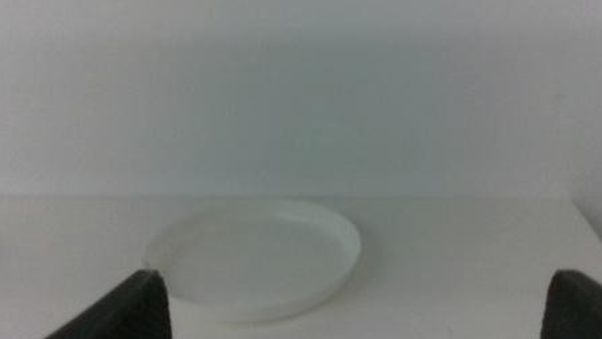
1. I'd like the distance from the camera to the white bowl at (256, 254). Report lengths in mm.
560 millimeters
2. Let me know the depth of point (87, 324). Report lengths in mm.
94 millimeters
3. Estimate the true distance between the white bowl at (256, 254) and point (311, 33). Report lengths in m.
0.224 meters
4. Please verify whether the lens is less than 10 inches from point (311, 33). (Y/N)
N
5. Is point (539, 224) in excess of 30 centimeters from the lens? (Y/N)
Y
